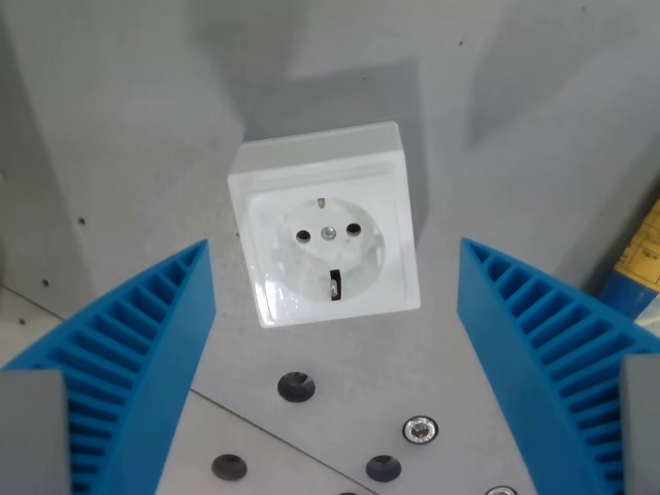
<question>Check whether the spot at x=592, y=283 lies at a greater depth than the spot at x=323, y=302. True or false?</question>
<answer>True</answer>
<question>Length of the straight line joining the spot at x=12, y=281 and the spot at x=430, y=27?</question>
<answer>Straight line: 21.0 cm.</answer>
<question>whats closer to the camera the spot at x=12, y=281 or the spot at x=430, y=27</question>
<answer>The closer one is the spot at x=430, y=27.</answer>
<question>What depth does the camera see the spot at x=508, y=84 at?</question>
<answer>It's about 24.4 cm away.</answer>
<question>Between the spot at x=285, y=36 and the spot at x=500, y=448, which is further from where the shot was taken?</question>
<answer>It's the spot at x=500, y=448.</answer>
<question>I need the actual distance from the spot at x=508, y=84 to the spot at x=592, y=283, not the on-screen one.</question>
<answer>approx 9.8 cm</answer>
